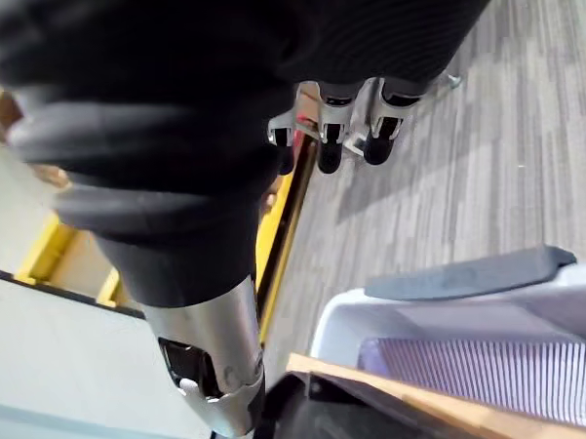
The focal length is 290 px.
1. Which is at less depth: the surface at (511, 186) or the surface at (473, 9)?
The surface at (473, 9)
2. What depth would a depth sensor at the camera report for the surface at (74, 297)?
157.1cm
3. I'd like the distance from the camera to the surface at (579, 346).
19.8cm
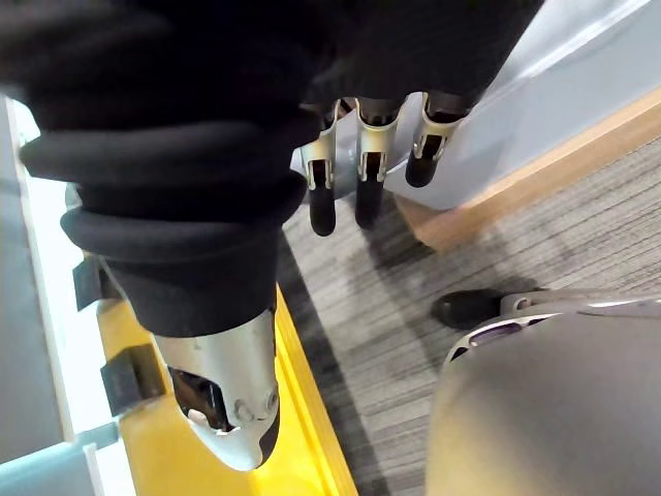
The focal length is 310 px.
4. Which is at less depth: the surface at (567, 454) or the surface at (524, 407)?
The surface at (567, 454)
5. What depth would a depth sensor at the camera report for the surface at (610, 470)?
7.7cm
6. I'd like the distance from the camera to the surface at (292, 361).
50.1cm
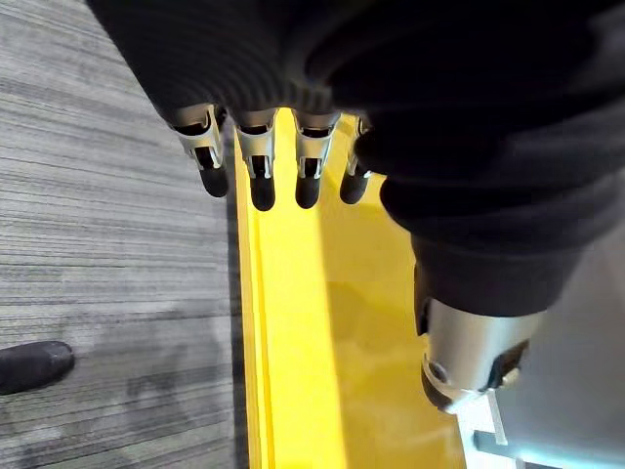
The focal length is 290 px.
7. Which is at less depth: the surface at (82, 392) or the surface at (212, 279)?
The surface at (82, 392)
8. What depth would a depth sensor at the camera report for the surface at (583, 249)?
8.0cm
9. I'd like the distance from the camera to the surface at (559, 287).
10.0cm
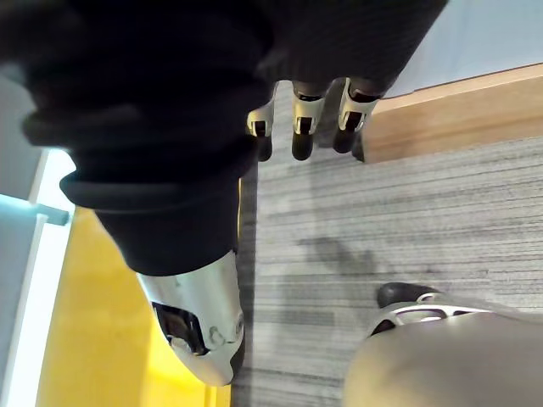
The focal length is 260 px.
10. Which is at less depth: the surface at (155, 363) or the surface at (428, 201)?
The surface at (155, 363)
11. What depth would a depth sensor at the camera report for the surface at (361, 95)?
12.0cm
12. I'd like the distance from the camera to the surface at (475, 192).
50.7cm
